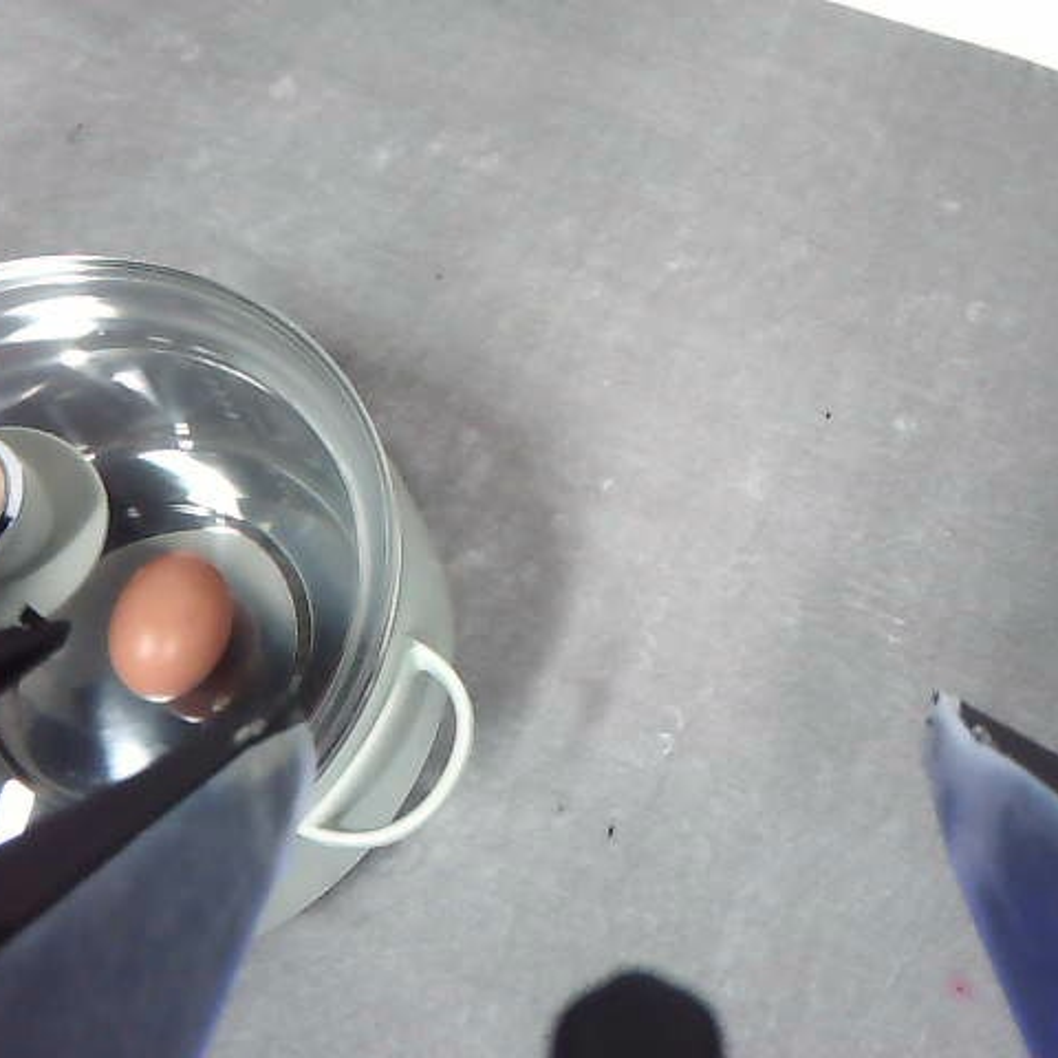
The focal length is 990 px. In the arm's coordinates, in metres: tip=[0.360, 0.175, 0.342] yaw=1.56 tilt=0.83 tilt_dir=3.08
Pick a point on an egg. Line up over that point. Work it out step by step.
Egg: at (170, 624)
Where the gripper would land: (567, 920)
Offset right in the image ≈ -0.158 m
Offset up in the image ≈ 0.096 m
Image right, in the arm's axes = (cos(yaw), sin(yaw)) = (cos(1.56), sin(1.56)) = (0.011, 1.000)
Image up, in the arm's axes = (-sin(yaw), cos(yaw)) = (-1.000, 0.011)
Move = offset right * image right + offset up * image up = -0.158 * (0.011, 1.000) + 0.096 * (-1.000, 0.011) = (-0.098, -0.157) m
Target = tip + move = (0.360, 0.175) + (-0.098, -0.157) = (0.262, 0.018) m
Length of the move = sqrt((-0.098)^2 + (-0.157)^2) = 0.185 m
Lined up already (within 0.02 m)? 0.185 >= 0.02, so no
